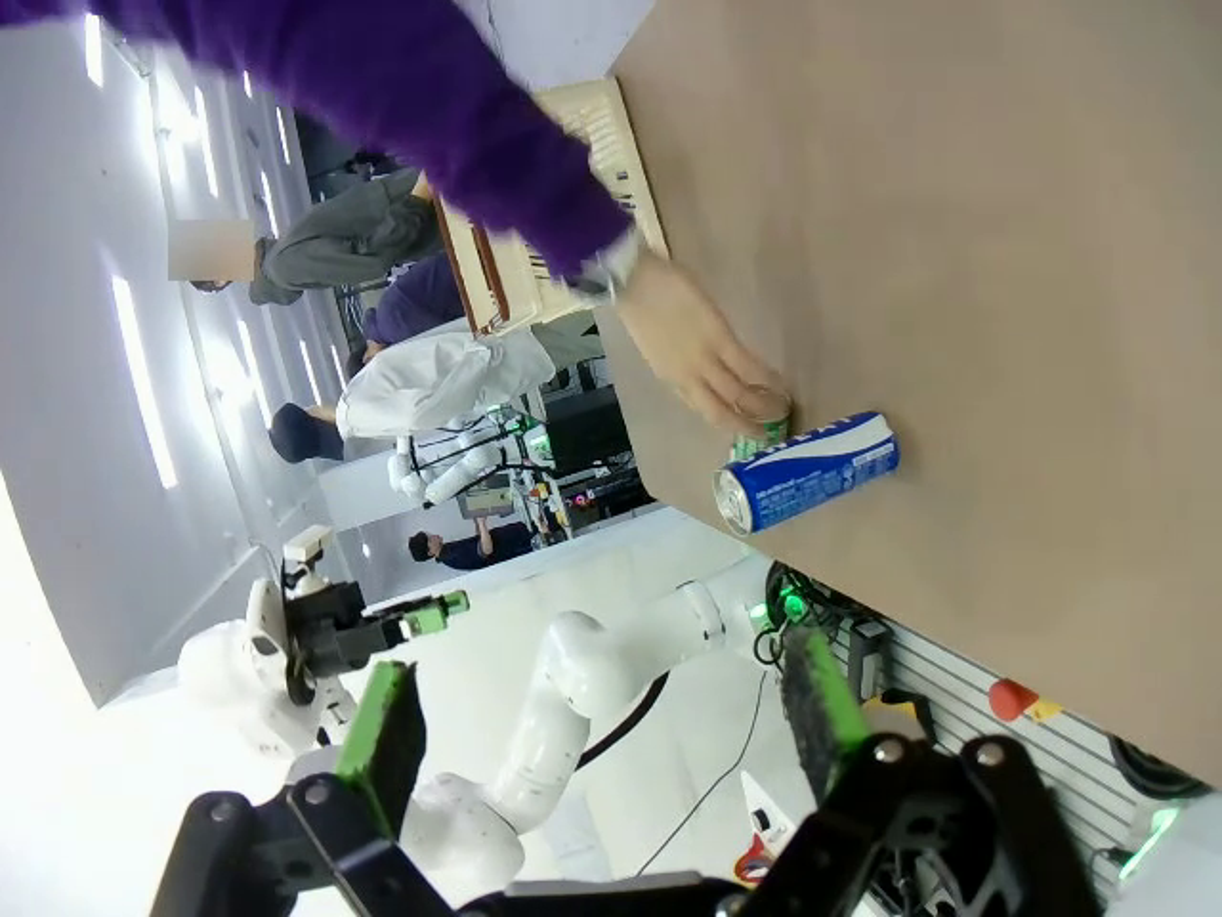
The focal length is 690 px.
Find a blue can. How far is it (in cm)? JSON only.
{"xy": [816, 467], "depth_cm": 46.2}
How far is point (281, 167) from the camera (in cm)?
593.9
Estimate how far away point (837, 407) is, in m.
0.540
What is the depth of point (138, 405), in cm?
281.2
